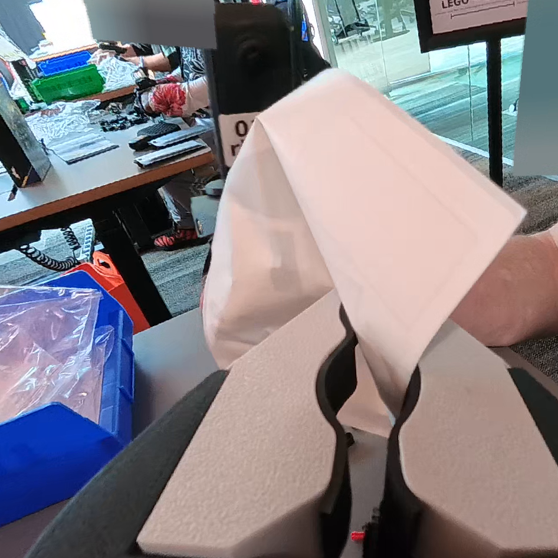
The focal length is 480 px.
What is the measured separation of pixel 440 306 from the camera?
0.284 feet

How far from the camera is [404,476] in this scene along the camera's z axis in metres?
0.068

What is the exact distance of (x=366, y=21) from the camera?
3.809m

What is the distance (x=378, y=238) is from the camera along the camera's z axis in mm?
99

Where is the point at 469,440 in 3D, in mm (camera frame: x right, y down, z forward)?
(32, 27, 72)

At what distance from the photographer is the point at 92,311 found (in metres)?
0.505

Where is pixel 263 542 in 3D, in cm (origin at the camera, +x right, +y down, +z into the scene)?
(-0.2, 3.6, 6.3)

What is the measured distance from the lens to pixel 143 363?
1.805 ft

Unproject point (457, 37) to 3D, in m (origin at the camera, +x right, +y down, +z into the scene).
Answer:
(0.308, -0.402, 0.801)

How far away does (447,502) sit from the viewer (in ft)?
0.205

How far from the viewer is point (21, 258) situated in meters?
3.157

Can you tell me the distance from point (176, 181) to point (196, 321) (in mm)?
1434

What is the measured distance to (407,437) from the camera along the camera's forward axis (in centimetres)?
7.4
